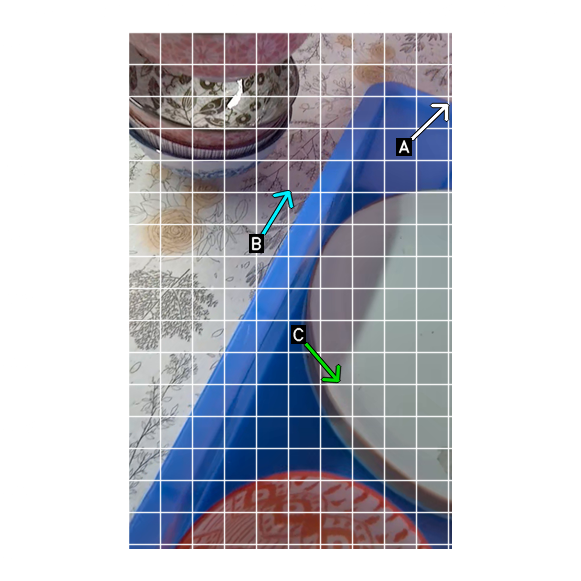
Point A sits 249 mm from the camera.
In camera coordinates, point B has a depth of 328 mm.
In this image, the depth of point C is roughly 227 mm.
